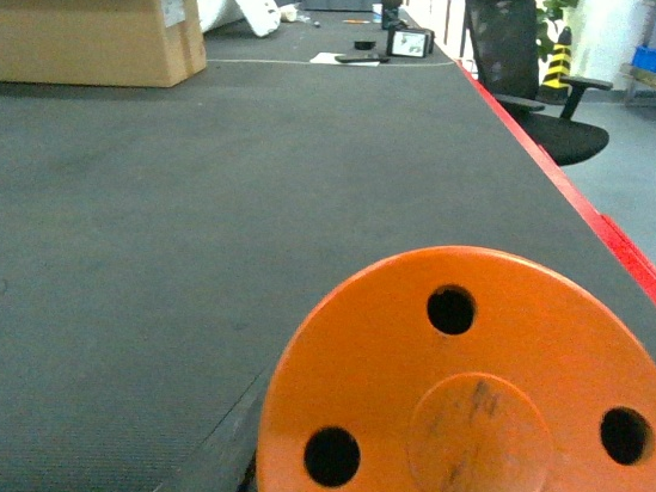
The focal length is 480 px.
Question: Which is nearer to the camera, would you say: the surface at [195, 381] or the surface at [233, 164]?
Answer: the surface at [195, 381]

Question: At what distance from the camera does the surface at [342, 257] appear in inches? Roughly is fine.
Answer: 21 inches

Question: Which one's nearer, the surface at [349, 334] or the surface at [83, 340]?
Answer: the surface at [349, 334]

Question: With the surface at [85, 485] as zero, what's the depth of the surface at [200, 324] in inches? Roughly is fine.
Answer: 5 inches

Question: how far away is the surface at [349, 334] from the surface at [200, 324]
(in inches) Roughly is fine.
Answer: 15 inches

Question: Next, the distance between the surface at [233, 164] and the surface at [195, 381]. (in inches) Roughly is fine.
Answer: 18 inches

